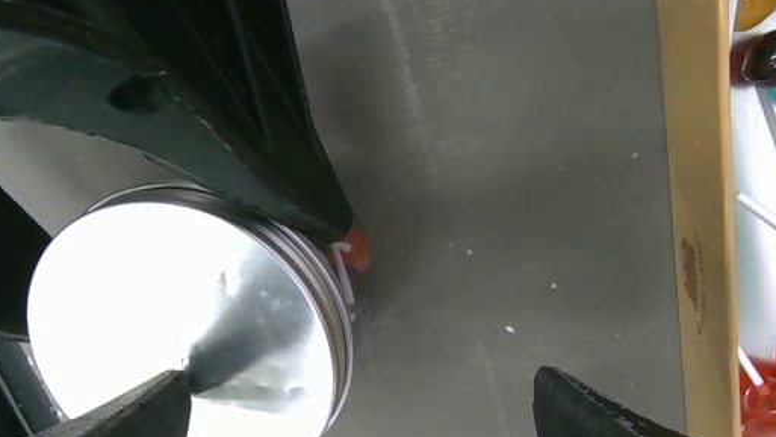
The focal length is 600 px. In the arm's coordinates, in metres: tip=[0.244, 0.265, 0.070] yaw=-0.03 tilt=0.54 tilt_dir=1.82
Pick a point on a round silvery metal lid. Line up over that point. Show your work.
Round silvery metal lid: at (150, 289)
Where the gripper would land: (391, 301)
Gap right in the picture ≈ -0.049 m
Gap up in the picture ≈ 0.025 m
Picture right, in the arm's axes = (cos(yaw), sin(yaw)) = (cos(-0.03), sin(-0.03)) = (1.000, -0.030)
Picture up, in the arm's axes = (-sin(yaw), cos(yaw)) = (0.030, 1.000)
Move = gap right × picture right + gap up × picture up = -0.049 × (1.000, -0.030) + 0.025 × (0.030, 1.000) = (-0.048, 0.026) m
Goal = tip + move = (0.244, 0.265) + (-0.048, 0.026) = (0.196, 0.291) m
Distance to move = √((-0.048)² + 0.026²) = 0.055 m
Lined up before moving (within 0.02 m)? 0.055 ≥ 0.02, so no
